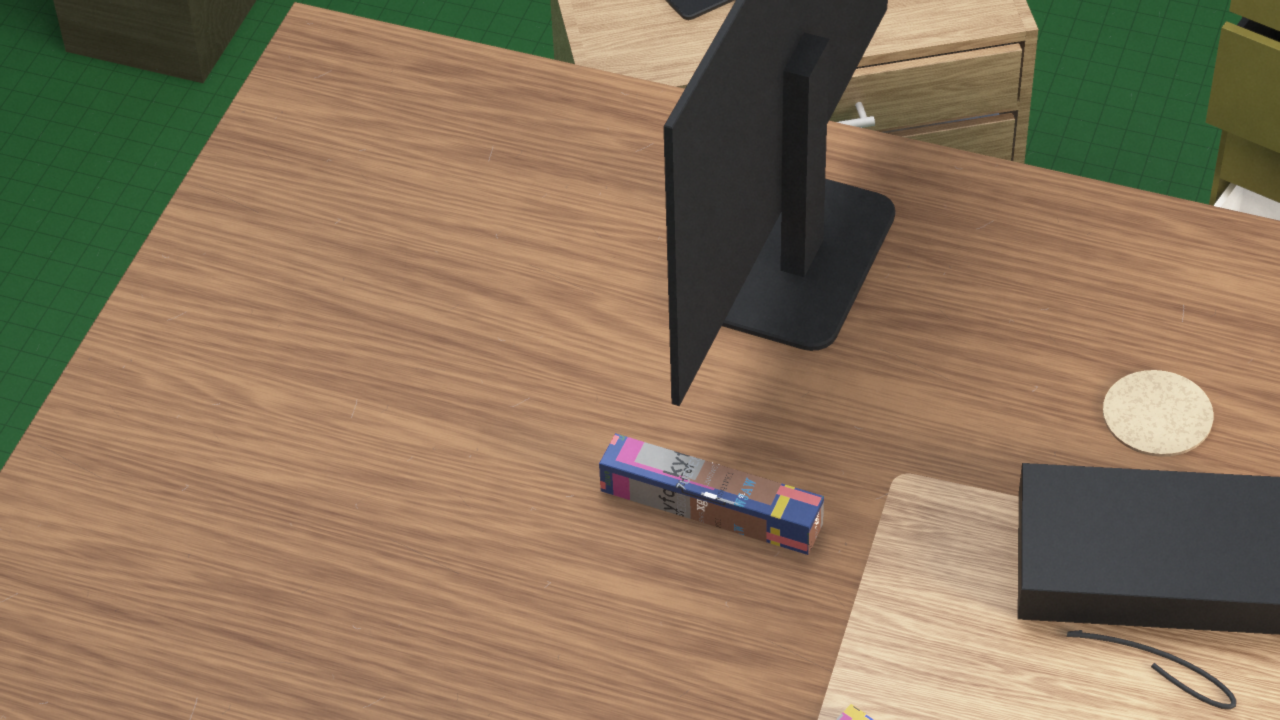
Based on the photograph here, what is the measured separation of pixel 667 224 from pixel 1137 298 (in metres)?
0.595

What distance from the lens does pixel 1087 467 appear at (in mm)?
2617

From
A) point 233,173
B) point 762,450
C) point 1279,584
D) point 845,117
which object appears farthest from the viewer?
point 845,117

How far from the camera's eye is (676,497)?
8.639 ft

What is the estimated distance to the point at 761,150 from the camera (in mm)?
2645

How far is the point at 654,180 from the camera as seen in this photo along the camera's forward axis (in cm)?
293.8

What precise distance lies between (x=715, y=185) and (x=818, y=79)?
197 mm

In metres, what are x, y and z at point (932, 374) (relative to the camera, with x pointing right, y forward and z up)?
(0.281, 2.757, -0.014)

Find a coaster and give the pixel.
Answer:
(1158,413)

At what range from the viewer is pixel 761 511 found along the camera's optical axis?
2600 millimetres

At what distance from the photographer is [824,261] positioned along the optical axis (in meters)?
2.844

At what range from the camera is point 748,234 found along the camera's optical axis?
8.810 ft

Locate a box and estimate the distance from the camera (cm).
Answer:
[711,493], 261.5 cm

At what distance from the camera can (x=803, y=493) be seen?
261.2cm

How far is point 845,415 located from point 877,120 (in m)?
0.698

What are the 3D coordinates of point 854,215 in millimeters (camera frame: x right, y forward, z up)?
(215, 2884, 145)

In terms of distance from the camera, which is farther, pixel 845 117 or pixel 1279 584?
pixel 845 117

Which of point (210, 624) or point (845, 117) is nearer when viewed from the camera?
point (210, 624)

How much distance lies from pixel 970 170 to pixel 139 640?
3.188 ft
